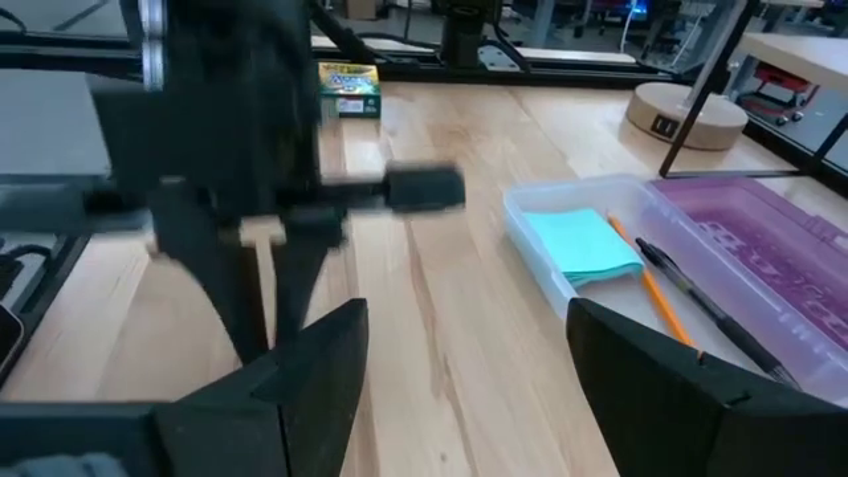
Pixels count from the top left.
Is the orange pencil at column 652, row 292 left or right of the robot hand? right
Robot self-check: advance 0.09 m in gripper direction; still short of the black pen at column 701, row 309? yes
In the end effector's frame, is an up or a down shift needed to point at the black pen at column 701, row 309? down
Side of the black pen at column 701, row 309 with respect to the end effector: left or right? right
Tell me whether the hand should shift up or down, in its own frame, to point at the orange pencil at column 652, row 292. down
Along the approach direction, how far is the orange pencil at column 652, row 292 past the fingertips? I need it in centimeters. 17.9
